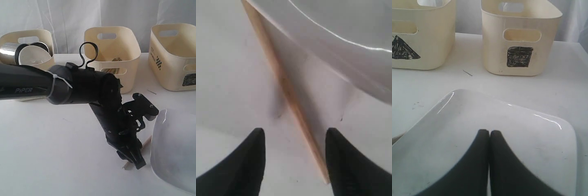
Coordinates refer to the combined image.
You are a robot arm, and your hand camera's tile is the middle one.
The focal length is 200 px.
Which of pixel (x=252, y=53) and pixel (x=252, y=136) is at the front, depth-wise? That would be pixel (x=252, y=136).
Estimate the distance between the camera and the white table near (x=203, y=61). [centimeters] Roughly 13.0 cm.
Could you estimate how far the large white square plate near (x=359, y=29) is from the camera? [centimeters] Depth: 13.9 cm.
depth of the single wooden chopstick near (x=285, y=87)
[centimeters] About 13.4 cm.
